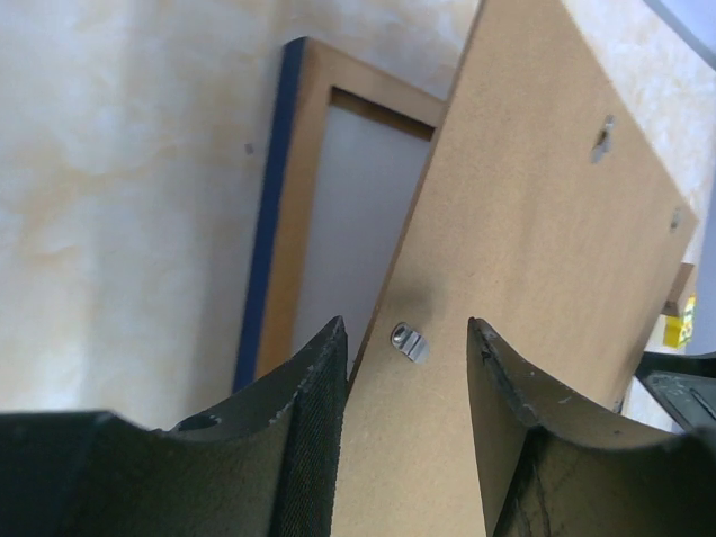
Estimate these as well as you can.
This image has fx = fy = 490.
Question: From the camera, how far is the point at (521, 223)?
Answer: about 0.191 meters

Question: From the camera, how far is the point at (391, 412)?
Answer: about 0.168 meters

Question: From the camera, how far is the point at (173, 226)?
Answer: about 0.202 meters

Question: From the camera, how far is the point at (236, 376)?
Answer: about 0.228 meters

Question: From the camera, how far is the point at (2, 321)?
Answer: about 0.174 meters

